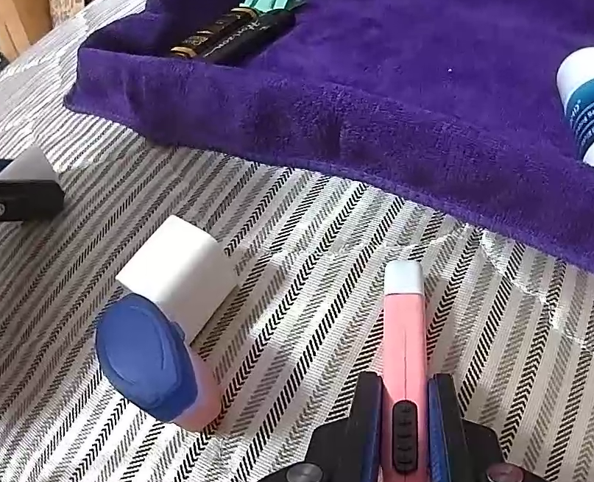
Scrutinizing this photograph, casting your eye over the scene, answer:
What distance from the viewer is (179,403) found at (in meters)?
0.10

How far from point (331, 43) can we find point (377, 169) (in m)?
0.12

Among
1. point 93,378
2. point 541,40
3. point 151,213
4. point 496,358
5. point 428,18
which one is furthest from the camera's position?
point 428,18

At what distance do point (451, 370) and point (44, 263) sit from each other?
176 millimetres

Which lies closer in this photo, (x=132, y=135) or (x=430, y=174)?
(x=430, y=174)

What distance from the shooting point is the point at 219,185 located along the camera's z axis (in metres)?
0.19

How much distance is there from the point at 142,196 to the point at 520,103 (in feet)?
0.59

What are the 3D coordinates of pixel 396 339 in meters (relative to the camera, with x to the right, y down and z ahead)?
(0.026, 0.027, 0.118)

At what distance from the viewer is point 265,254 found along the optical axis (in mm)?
162

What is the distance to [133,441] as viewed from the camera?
12.7 centimetres

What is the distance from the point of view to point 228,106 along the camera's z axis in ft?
0.59

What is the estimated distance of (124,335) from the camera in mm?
110

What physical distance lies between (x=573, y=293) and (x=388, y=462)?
8.4 centimetres

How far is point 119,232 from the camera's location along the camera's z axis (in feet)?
0.61

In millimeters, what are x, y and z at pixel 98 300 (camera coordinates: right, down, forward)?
(-79, 21, 165)

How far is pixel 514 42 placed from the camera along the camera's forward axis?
0.22 m

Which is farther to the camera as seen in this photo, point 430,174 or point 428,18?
point 428,18

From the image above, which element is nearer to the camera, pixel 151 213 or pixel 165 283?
pixel 165 283

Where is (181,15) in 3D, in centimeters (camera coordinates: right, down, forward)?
(-8.4, -14.9, 27.1)

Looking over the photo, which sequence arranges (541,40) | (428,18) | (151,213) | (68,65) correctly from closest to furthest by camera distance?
(151,213) < (541,40) < (428,18) < (68,65)

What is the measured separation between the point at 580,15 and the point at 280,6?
7.72 inches

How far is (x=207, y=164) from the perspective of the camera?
0.655ft

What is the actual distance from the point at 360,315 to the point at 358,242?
0.03 metres
